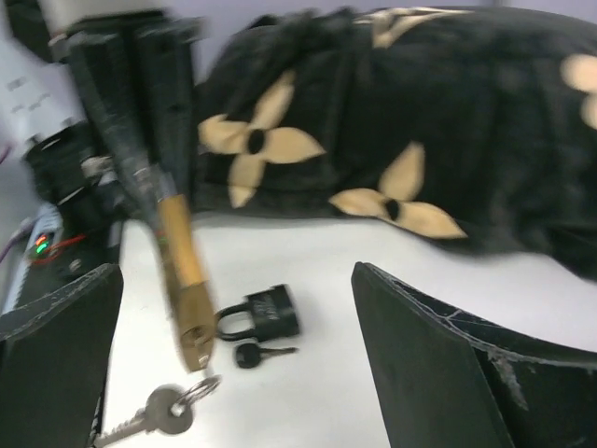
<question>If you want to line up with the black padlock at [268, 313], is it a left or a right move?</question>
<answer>Measured against the claw, the black padlock at [268, 313] lies right.</answer>
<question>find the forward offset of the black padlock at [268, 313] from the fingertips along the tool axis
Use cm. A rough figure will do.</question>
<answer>The gripper's remaining advance to be level with the black padlock at [268, 313] is 11 centimeters.</answer>
